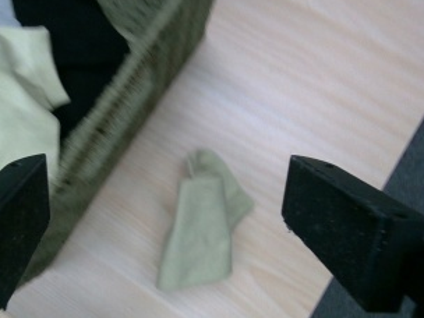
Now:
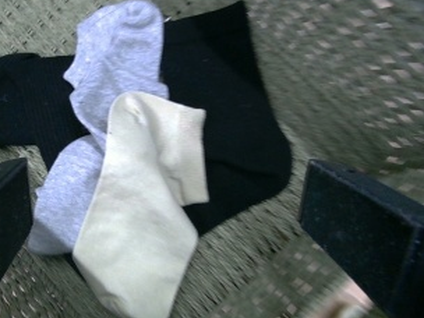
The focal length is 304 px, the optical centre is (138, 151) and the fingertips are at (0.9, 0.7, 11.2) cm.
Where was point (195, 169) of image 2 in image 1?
[49, 74]
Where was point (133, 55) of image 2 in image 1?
out of view
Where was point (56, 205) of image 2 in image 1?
out of view
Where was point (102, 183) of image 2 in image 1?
out of view
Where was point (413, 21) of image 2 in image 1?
out of view
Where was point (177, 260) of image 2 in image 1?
[48, 146]
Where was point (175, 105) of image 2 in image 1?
[23, 30]
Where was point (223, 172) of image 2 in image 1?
[77, 74]
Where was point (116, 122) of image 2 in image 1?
out of view
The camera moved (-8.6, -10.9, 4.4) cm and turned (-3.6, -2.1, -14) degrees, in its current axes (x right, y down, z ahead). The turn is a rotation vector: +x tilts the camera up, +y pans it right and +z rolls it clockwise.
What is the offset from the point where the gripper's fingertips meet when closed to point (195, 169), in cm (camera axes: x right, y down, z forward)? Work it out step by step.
Same point in image 1: (49, 74)
Lens distortion: small
Corrected for the turn = (49, 74) rotated by (3.6, 2.1, 14) degrees = (83, 36)
Shift in y = 36 - 169 = -133 px
Pixels from centre = 36 - 151 = -115 px
Depth = (focal length * move down - pixels from centre * move ahead) / shift = (304 * (-10.9) - (-115) * 4.4) / (-133) = (-3313.6 - (-506)) / (-133) = -2807.6 / (-133) = 21.1 cm
Right of the camera = (x - centre x) * depth / focal length = (195 - 138) * 21.1 / 304 = 4.0 cm
Down from the camera = (y - centre y) * depth / focal length = (169 - 151) * 21.1 / 304 = 1.2 cm
From the fingertips = (right, down, depth) - fingertips = (4.0, 1.2, 21.1) - (0.9, 0.7, 11.2) = (3.1, 0.5, 9.9) cm
Between the fingers? no
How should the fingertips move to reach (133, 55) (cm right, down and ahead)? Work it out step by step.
Same point in image 1: out of view, so can't triangulate
Depth: about 22.8 cm
Right of the camera = (x - centre x) * depth / focal length = (133 - 138) * 22.8 / 304 = -0.4 cm
Down from the camera = (y - centre y) * depth / focal length = (55 - 151) * 22.8 / 304 = -7.2 cm
From the fingertips = (right, down, depth) - fingertips = (-0.4, -7.2, 22.8) - (0.9, 0.7, 11.2) = (-1.3, -7.9, 11.6) cm
Between the fingers? no
